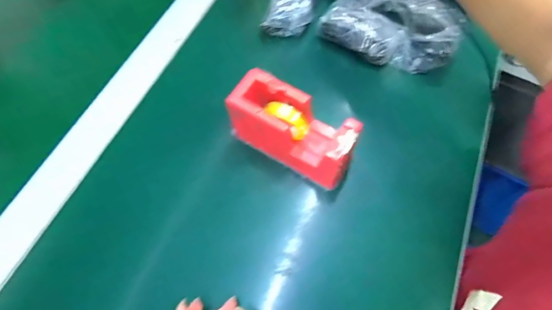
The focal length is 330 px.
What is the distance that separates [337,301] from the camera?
0.358 metres

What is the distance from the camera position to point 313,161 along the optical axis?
0.336 m

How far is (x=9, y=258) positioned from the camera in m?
0.351

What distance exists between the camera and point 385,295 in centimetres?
35.4

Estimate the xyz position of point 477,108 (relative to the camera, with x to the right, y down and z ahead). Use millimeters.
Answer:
(242, -55, 382)

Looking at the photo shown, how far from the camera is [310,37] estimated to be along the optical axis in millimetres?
448

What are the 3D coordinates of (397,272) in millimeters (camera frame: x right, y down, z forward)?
(131, 125, 357)

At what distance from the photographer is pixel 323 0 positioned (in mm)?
457

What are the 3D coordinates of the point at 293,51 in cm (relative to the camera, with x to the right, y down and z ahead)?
(2.6, -14.6, 46.3)

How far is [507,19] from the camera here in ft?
0.909

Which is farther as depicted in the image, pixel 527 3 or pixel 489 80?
pixel 489 80

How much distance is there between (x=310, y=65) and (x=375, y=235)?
242mm

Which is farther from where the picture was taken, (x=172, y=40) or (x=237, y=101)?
(x=172, y=40)

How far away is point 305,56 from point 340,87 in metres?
0.066

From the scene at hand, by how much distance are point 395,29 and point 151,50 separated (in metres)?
0.326

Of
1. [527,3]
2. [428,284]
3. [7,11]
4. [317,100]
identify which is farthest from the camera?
[7,11]

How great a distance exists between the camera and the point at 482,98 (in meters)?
0.389

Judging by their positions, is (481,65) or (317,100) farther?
(317,100)

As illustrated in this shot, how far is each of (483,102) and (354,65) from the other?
6.46 inches

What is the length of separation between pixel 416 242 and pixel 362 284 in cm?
7.5

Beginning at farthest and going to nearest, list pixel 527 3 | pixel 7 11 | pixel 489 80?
pixel 7 11, pixel 489 80, pixel 527 3

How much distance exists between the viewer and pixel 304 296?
359 mm

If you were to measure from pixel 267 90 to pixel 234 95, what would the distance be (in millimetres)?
32
